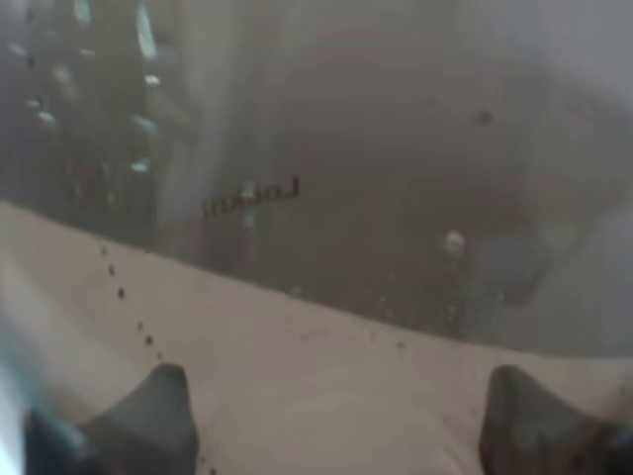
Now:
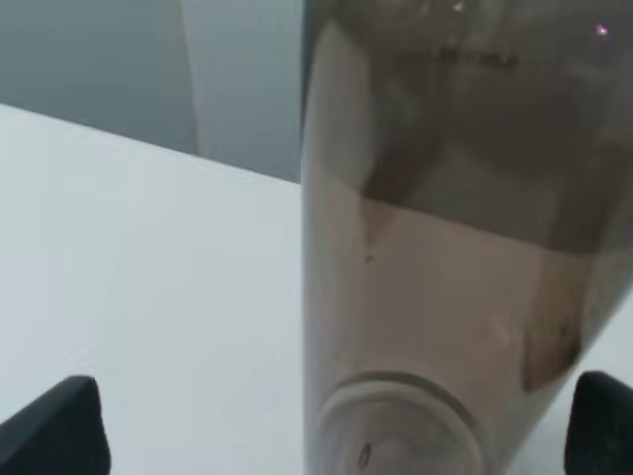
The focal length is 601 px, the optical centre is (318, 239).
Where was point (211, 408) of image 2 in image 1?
out of view
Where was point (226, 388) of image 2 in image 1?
out of view
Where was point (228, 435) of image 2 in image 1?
out of view
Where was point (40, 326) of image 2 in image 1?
out of view
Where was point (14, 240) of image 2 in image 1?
out of view
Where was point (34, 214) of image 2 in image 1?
out of view
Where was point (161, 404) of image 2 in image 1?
out of view
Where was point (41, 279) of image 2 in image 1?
out of view
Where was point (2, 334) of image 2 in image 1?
out of view
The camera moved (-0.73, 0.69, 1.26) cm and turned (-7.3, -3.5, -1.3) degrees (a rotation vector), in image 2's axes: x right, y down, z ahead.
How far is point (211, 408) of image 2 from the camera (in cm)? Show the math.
Same point in image 1: out of view, so can't triangulate
Depth by eye ≈ 22.7 cm
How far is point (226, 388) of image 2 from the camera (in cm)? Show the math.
Same point in image 1: out of view, so can't triangulate
Depth by eye ≈ 23.3 cm
